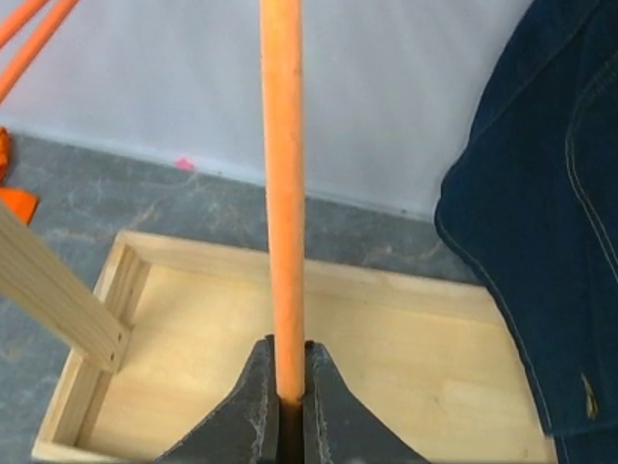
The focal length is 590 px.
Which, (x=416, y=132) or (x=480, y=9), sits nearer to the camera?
(x=480, y=9)

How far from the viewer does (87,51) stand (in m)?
0.597

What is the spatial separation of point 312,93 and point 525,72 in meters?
0.207

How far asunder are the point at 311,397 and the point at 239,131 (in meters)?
0.558

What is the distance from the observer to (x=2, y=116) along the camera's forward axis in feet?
2.489

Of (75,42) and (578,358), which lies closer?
(578,358)

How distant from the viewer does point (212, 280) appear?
62.9 centimetres

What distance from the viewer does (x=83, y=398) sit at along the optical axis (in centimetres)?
55.6

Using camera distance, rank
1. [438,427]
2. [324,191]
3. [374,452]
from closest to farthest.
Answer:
1. [374,452]
2. [438,427]
3. [324,191]

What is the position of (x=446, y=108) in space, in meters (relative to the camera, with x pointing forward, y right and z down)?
(0.515, 0.118, -0.105)

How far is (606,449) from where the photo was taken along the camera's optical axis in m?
0.398

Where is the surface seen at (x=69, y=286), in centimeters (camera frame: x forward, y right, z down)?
(48.3, -19.9, 4.5)

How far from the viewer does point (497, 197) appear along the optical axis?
477 millimetres

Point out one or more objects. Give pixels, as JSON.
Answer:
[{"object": "orange hanger", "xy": [279, 137]}]

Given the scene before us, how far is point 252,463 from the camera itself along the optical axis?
7.4cm

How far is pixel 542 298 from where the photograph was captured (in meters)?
0.456

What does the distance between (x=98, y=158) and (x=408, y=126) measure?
15.57 inches

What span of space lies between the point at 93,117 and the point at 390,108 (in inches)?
14.56
